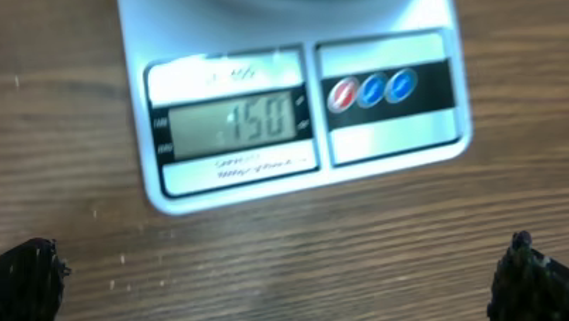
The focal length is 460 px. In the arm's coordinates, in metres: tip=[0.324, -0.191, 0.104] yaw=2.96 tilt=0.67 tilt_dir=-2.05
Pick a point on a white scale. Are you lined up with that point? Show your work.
White scale: at (301, 95)
Where the gripper would land if it went straight down: (223, 224)
Offset right in the image ≈ 0.030 m
Offset up in the image ≈ 0.056 m
Image right, in the arm's axes = (cos(yaw), sin(yaw)) = (cos(2.96), sin(2.96)) = (-0.984, 0.181)
Image up, in the arm's axes = (-sin(yaw), cos(yaw)) = (-0.181, -0.984)
Move = offset right · image right + offset up · image up = 0.030 · (-0.984, 0.181) + 0.056 · (-0.181, -0.984) = (-0.040, -0.050) m
New position = tip + move = (0.324, -0.191) + (-0.040, -0.050) = (0.284, -0.241) m
Distance to move = √((-0.040)² + (-0.050)²) = 0.064 m
Lined up (within 0.02 m)? 0.064 ≥ 0.02, so no
